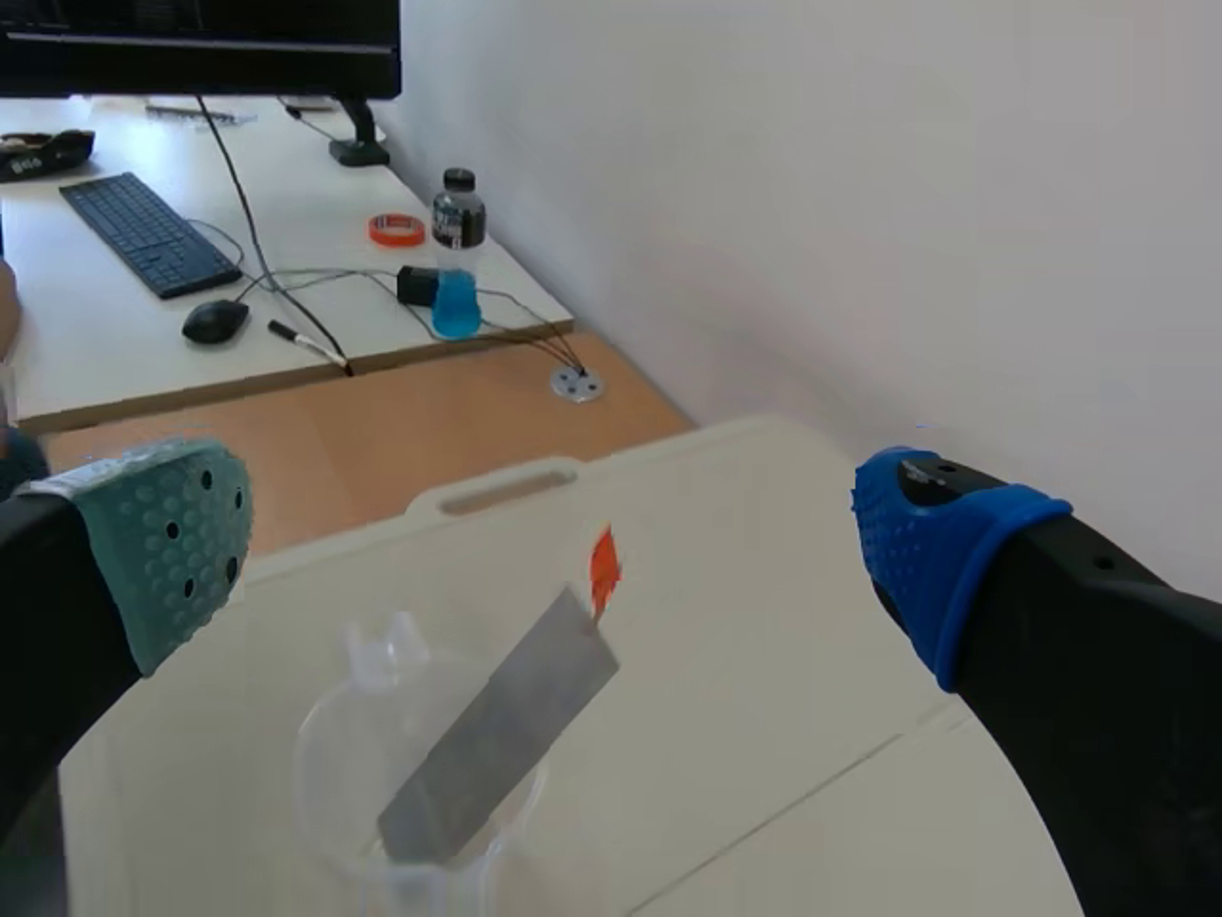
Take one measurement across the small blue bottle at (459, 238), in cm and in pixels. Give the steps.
Actual size ~ 22.6 cm
Edge pixels: (459, 169), (459, 337)
Size in the image = 337 - 169 = 168 px
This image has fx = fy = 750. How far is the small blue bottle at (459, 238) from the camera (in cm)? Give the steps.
Depth = focal length * actual size / size in the image = 750 * 22.6 / 168 = 100.9 cm
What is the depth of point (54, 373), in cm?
85.7
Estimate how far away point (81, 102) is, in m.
1.497
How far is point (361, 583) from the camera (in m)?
0.439
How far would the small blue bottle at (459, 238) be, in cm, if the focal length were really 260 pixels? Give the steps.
Depth = focal length * actual size / size in the image = 260 * 22.6 / 168 = 35.0 cm
